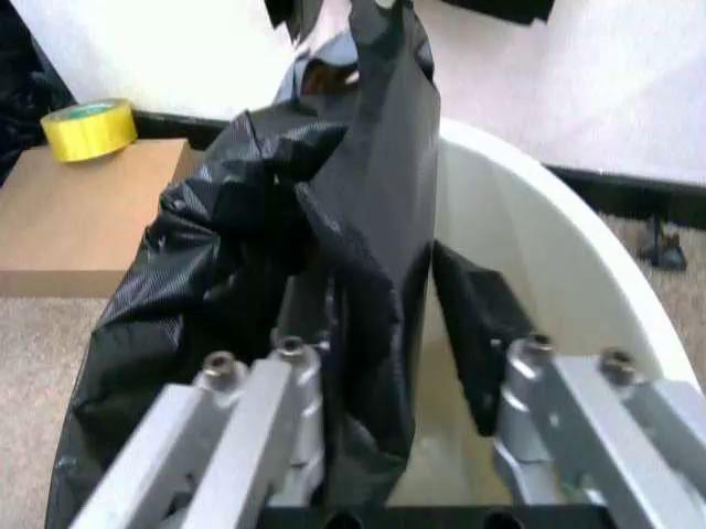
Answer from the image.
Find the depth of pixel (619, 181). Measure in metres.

0.440 m

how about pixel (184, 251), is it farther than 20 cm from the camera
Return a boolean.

False

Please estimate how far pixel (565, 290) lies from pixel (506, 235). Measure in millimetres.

40 mm

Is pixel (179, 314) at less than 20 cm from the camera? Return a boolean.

True

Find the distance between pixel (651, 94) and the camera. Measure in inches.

14.4 in

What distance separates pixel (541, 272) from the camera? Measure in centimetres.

20.7 cm

